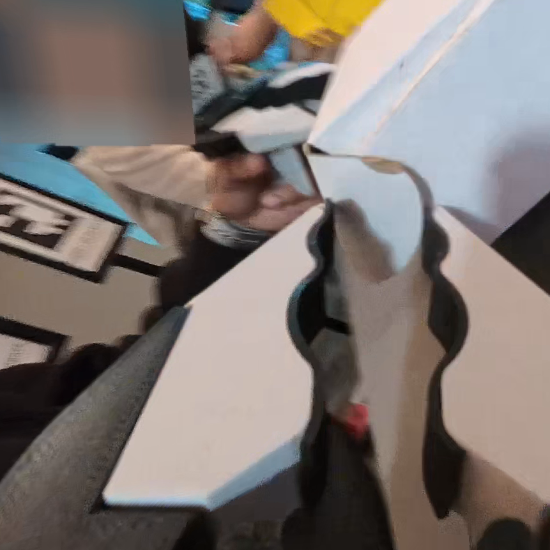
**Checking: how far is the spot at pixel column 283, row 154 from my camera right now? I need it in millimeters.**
312

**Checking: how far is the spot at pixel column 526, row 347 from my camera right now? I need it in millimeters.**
79

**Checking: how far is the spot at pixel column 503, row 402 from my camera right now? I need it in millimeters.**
71

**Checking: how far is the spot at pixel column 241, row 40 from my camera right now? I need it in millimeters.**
1376

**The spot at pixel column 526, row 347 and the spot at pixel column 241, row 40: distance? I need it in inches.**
57.1

